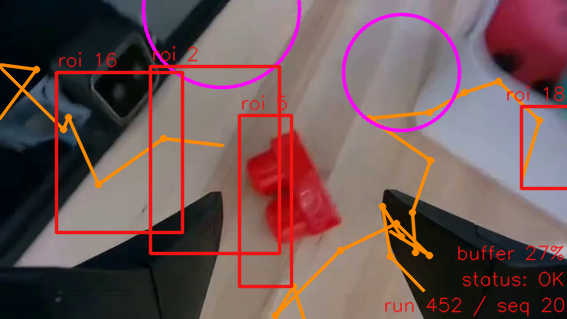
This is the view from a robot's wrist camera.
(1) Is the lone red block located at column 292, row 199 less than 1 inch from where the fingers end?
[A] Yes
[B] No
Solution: [B]
